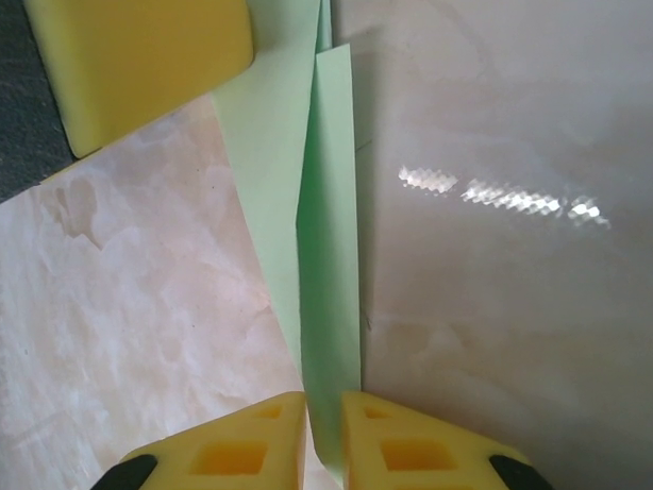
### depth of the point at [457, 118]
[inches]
2.8 in

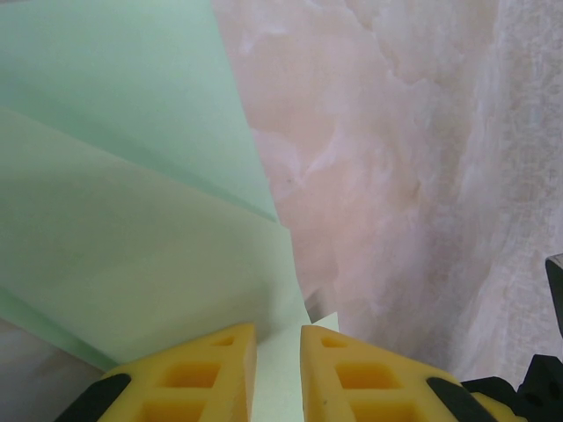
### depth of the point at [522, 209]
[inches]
10.7 in

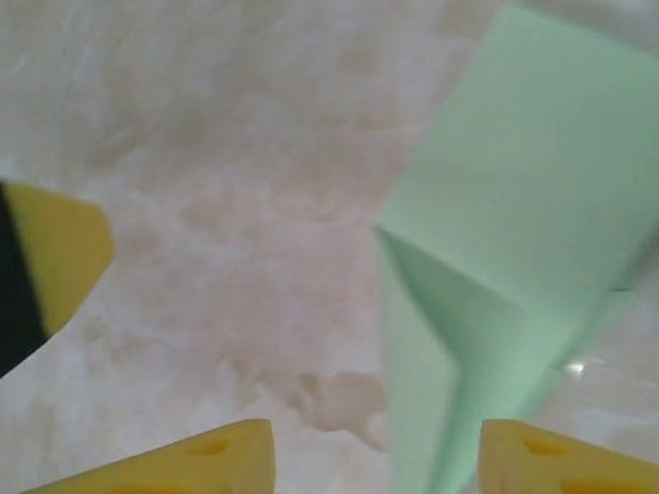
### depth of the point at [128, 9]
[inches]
12.5 in

